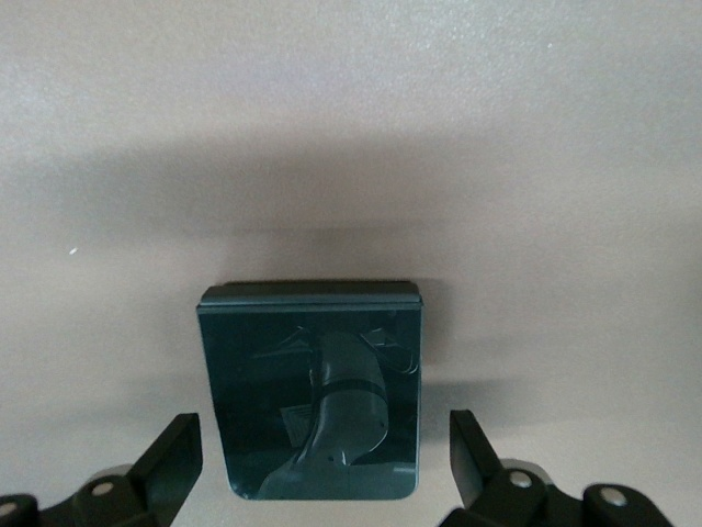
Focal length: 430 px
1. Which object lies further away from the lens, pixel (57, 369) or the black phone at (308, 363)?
Pixel (57, 369) lies farther out.
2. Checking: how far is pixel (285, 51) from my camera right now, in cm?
The depth is 12.2 cm.
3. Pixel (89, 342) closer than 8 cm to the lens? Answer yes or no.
no
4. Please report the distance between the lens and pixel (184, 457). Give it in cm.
13.5 cm, roughly.
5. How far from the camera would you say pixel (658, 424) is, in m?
Roughly 0.162 m.
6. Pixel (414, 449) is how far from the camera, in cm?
It's roughly 14.5 cm from the lens.
